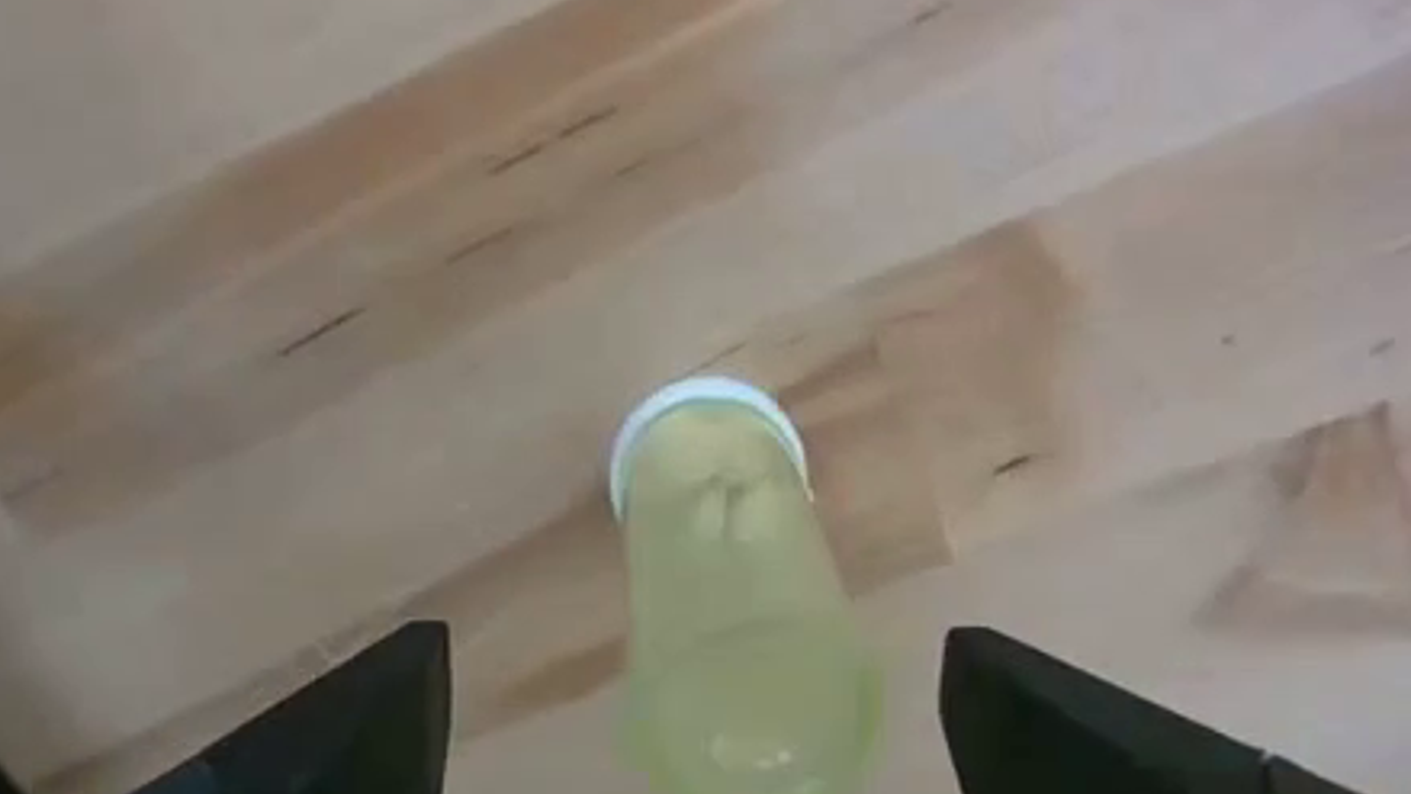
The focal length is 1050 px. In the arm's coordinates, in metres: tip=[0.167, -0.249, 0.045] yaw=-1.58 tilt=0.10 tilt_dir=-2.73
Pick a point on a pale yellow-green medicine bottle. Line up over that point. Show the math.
Pale yellow-green medicine bottle: pixel (750, 663)
Where the gripper would land: (703, 666)
Offset right in the image: about 0.002 m
Offset up in the image: about 0.009 m
Image right, in the arm's axes = (cos(yaw), sin(yaw)) = (cos(-1.58), sin(-1.58)) = (-0.009, -1.000)
Image up, in the arm's axes = (-sin(yaw), cos(yaw)) = (1.000, -0.009)
Move = offset right * image right + offset up * image up = 0.002 * (-0.009, -1.000) + 0.009 * (1.000, -0.009) = (0.009, -0.002) m
Target = tip + move = (0.167, -0.249) + (0.009, -0.002) = (0.176, -0.251) m
Length of the move = sqrt(0.009^2 + (-0.002)^2) = 0.009 m
Lined up before moving (within 0.02 m)? 0.009 < 0.02, so yes
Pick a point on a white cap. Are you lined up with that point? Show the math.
White cap: pixel (708, 390)
Where the gripper would land: (703, 666)
Offset right in the image: about 0.005 m
Offset up in the image: about 0.015 m
Image right, in the arm's axes = (cos(yaw), sin(yaw)) = (cos(-1.58), sin(-1.58)) = (-0.009, -1.000)
Image up, in the arm's axes = (-sin(yaw), cos(yaw)) = (1.000, -0.009)
Move = offset right * image right + offset up * image up = 0.005 * (-0.009, -1.000) + 0.015 * (1.000, -0.009) = (0.015, -0.005) m
Target = tip + move = (0.167, -0.249) + (0.015, -0.005) = (0.182, -0.254) m
Length of the move = sqrt(0.015^2 + (-0.005)^2) = 0.016 m
Lined up (within 0.02 m)? 0.016 < 0.02, so yes
